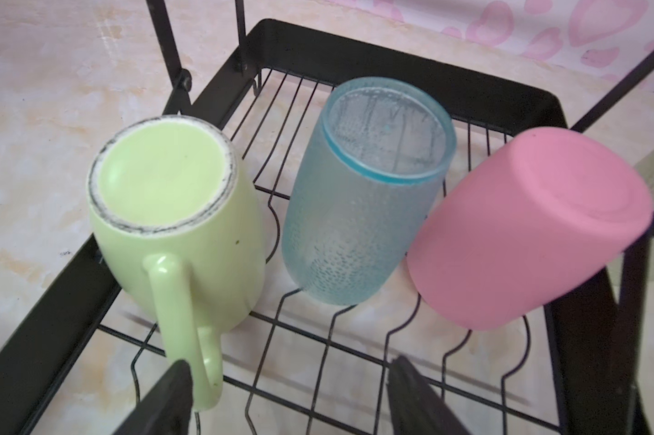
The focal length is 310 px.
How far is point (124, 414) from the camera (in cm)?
18.5
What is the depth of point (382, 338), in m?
0.217
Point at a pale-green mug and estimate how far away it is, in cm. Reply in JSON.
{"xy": [176, 221], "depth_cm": 11.1}
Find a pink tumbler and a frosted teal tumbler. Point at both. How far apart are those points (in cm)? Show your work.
Pink tumbler: at (547, 210), depth ≈ 12.8 cm
Frosted teal tumbler: at (380, 151), depth ≈ 12.3 cm
Difference across the image ≈ 7.5 cm
Depth difference = 12.8 - 12.3 = 0.5 cm
Total distance = sqrt(difference across the image^2 + depth difference^2) = sqrt(7.5^2 + 0.5^2) = 7.5 cm
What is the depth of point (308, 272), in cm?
18.4
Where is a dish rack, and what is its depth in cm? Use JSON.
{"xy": [593, 326], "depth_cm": 17.4}
